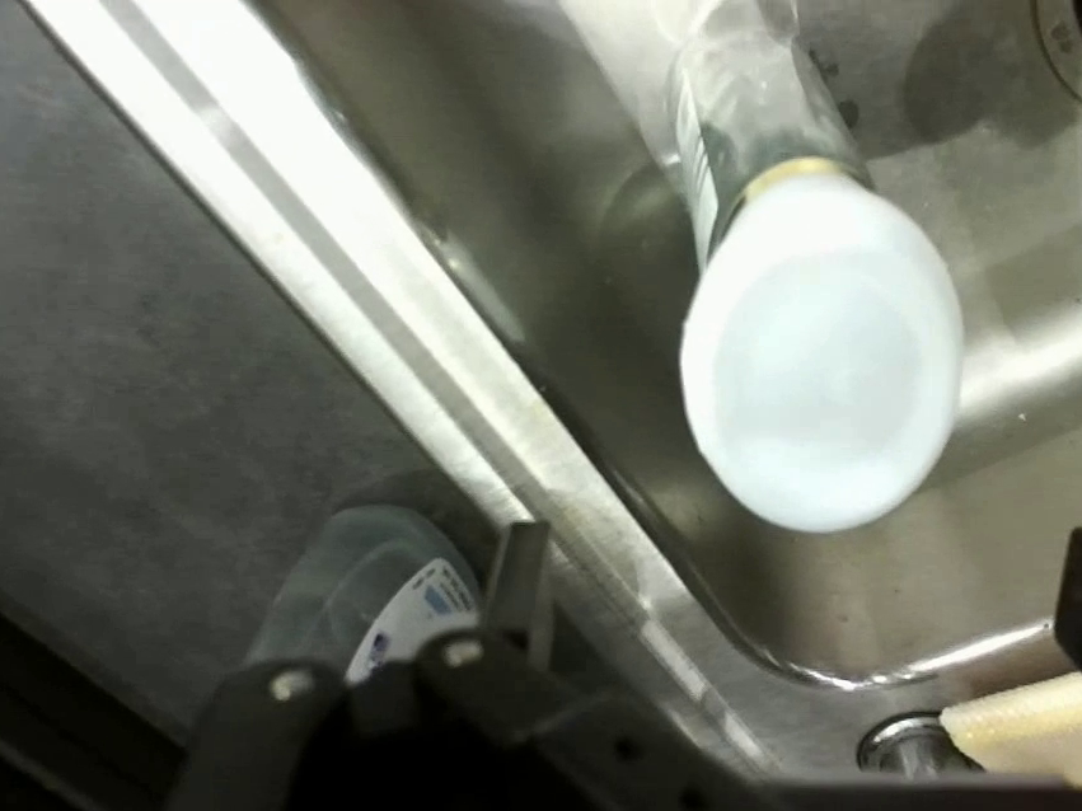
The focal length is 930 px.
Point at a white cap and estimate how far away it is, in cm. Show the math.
Position in the image: (825, 332)
Opposite edges: (737, 497), (910, 218)
Apparent size = √((910 - 737)² + (497 - 218)²) = 328 px
True size ≈ 5.8 cm
Depth = focal length × true size / apparent size = 930 × 5.8 / 328 = 16.4 cm
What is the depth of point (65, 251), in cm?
25.8
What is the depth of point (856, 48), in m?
0.336
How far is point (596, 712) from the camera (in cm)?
9.4
